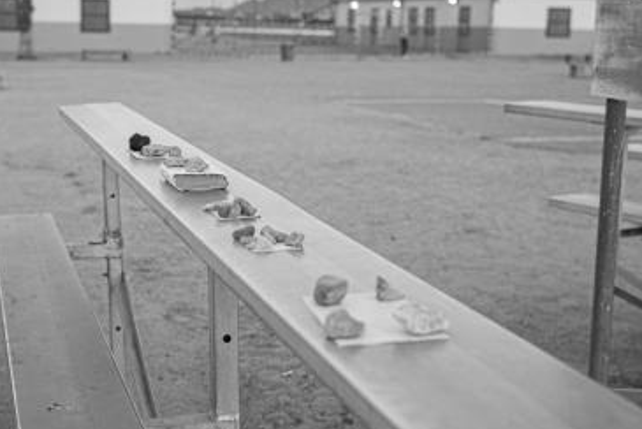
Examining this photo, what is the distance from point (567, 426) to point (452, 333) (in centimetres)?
39

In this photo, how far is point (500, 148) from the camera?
12.3m

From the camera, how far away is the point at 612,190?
309 cm

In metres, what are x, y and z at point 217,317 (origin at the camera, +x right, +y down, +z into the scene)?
(-0.28, 0.28, 2.76)

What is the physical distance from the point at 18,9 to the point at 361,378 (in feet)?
123

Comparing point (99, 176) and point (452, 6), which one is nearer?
point (99, 176)

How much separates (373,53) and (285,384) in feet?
140

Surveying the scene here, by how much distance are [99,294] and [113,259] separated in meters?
1.33

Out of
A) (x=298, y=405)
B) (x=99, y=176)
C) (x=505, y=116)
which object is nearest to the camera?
(x=298, y=405)

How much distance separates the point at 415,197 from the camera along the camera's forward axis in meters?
8.68

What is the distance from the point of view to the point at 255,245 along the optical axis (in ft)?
7.26

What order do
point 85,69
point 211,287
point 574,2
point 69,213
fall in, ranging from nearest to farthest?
1. point 211,287
2. point 69,213
3. point 85,69
4. point 574,2

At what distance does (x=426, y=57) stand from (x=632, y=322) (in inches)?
1501

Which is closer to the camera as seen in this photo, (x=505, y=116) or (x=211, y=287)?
(x=211, y=287)

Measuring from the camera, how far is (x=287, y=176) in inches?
379

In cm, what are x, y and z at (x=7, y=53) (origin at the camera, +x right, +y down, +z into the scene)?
(-1143, -587, 3725)

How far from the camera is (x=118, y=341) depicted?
4331 mm

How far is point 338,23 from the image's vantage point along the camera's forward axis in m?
64.2

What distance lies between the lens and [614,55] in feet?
10.1

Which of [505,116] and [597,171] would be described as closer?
[597,171]

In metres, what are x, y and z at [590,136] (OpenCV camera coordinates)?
(3.72, -1.08, 14.51)

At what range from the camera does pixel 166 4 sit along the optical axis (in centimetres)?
3996

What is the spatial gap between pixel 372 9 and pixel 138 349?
187ft
